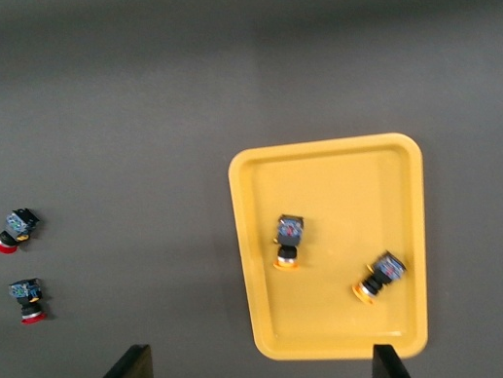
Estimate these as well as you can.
### Would the yellow tray make it through a 200 mm-wide passage?
no

### Give me the depth of the yellow tray. In millimeters, please. Just the number.
545

